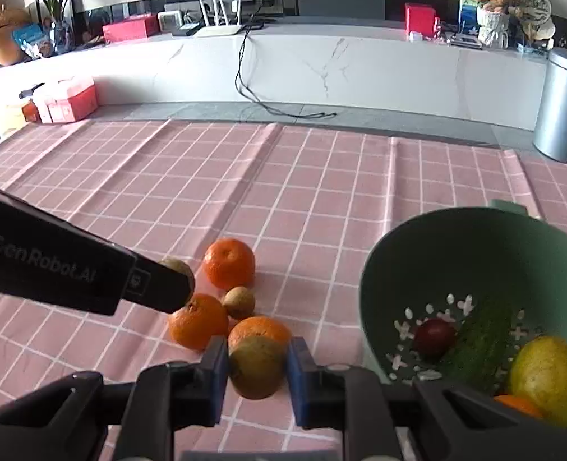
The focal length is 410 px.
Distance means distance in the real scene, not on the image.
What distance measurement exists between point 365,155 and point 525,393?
37.0 cm

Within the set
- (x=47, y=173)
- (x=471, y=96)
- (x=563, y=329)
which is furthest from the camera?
(x=471, y=96)

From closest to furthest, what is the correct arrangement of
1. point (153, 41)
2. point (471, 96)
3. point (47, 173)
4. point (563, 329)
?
point (563, 329) → point (47, 173) → point (471, 96) → point (153, 41)

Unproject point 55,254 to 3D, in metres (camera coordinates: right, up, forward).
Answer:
(-0.047, -0.005, 0.077)

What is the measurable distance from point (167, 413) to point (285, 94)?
5.751ft

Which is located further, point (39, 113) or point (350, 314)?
point (39, 113)

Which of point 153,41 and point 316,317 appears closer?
point 316,317

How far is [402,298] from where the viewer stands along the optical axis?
0.296 metres

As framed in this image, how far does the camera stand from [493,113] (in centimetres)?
153.3

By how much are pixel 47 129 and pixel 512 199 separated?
30.10 inches

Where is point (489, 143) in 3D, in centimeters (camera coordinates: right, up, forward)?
(77.8, 32.9, 142.3)

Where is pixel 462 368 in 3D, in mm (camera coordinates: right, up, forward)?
(104, -78, 218)

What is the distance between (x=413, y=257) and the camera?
0.943 feet

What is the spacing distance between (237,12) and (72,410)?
1936 millimetres

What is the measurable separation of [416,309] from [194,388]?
24.9 centimetres

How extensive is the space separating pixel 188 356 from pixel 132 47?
1.807 m

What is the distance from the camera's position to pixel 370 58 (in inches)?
60.50

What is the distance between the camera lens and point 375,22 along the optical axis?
169.2 cm

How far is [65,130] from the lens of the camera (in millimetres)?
664

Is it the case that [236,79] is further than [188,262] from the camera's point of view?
Yes

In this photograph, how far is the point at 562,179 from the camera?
1.538 ft

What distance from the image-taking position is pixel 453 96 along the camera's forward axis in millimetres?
1543

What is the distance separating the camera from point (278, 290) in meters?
0.342
